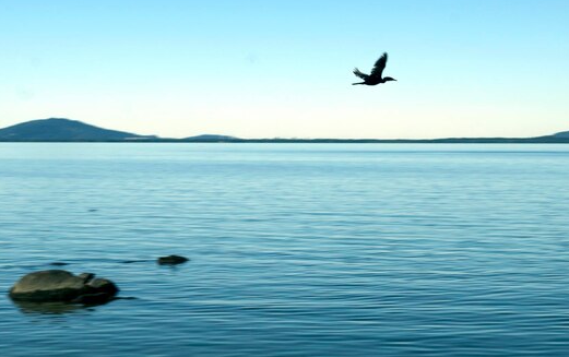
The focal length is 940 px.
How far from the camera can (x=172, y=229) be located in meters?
62.5

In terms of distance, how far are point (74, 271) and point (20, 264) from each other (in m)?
3.60

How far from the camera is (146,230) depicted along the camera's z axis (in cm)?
6161

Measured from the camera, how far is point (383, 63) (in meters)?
37.7

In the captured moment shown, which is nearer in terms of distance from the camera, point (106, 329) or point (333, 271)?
point (106, 329)

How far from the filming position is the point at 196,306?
3349cm

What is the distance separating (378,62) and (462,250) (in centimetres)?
1547

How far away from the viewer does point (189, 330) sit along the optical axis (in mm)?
29124

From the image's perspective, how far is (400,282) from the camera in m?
38.2

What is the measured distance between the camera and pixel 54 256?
48.7 m

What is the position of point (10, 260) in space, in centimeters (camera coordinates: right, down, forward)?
(-1358, 406, 4676)

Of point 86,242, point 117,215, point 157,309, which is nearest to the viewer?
point 157,309

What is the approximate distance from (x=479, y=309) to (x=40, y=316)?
14913mm

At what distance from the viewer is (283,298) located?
34.7 metres

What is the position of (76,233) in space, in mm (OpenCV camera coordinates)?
(-13271, 3494, 60291)

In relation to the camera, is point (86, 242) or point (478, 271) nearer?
point (478, 271)

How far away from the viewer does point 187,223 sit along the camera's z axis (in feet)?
220

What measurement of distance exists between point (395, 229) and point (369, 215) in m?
11.7

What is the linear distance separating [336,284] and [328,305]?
472cm

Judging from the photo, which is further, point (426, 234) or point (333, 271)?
point (426, 234)

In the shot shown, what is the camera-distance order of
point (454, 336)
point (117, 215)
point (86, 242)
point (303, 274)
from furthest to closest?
point (117, 215) → point (86, 242) → point (303, 274) → point (454, 336)

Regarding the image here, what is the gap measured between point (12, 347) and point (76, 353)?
6.90 feet

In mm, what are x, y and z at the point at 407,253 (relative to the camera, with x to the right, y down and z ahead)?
(6300, 3847, 47765)
